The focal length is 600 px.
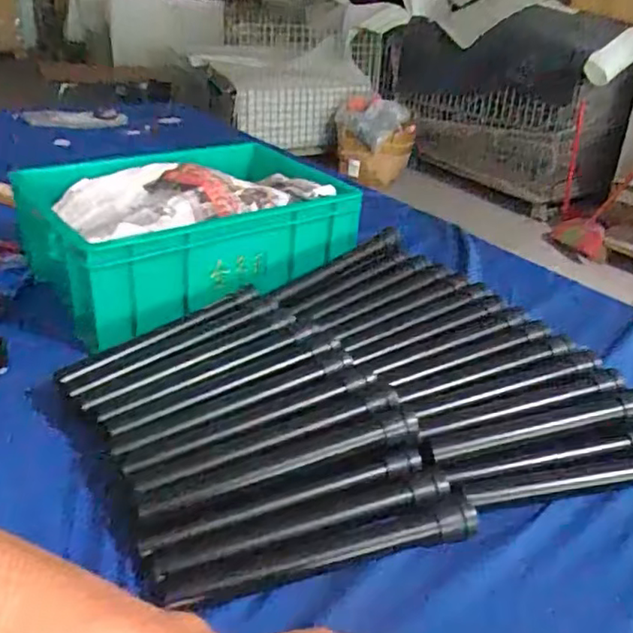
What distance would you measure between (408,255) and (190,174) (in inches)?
13.08

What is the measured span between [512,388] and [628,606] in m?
0.22

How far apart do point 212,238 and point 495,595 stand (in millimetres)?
474

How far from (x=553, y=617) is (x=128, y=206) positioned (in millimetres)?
690

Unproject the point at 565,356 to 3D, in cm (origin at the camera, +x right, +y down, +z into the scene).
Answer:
(28.0, 4.4, 65.8)

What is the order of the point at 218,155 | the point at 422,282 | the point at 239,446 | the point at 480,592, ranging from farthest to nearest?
the point at 218,155, the point at 422,282, the point at 239,446, the point at 480,592

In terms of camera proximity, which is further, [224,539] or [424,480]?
[424,480]

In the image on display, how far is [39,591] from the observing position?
0.34 m

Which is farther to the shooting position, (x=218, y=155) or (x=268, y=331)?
(x=218, y=155)

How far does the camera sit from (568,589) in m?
0.48

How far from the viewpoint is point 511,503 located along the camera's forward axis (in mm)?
538

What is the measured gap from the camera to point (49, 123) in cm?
148.4

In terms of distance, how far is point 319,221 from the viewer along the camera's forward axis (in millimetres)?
822

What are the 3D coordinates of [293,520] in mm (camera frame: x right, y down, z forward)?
(-17, 163, 507)

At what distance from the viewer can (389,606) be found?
475 mm

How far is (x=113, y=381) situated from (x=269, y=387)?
6.03 inches

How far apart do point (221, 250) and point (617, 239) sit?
2.36 meters

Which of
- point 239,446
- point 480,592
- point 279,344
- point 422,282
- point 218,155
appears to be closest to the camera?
point 480,592

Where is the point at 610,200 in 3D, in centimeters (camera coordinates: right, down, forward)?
(132.8, -52.2, 255.6)

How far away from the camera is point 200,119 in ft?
5.32

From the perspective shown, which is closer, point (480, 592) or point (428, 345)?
point (480, 592)

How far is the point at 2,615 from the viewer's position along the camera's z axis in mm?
331

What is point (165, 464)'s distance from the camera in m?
0.53
